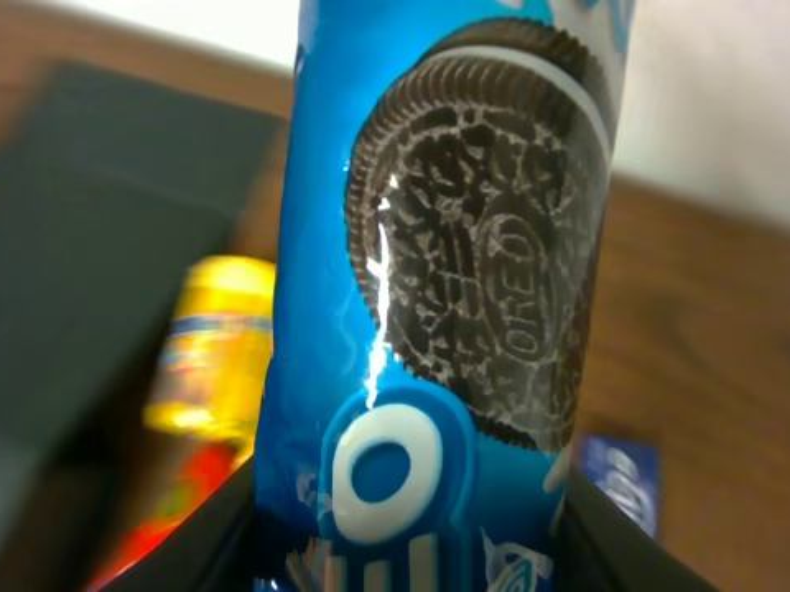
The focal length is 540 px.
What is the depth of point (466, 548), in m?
0.063
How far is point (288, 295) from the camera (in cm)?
6.9
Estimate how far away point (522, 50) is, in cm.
6.3
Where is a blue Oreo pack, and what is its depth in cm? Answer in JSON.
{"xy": [453, 129], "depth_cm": 6.2}
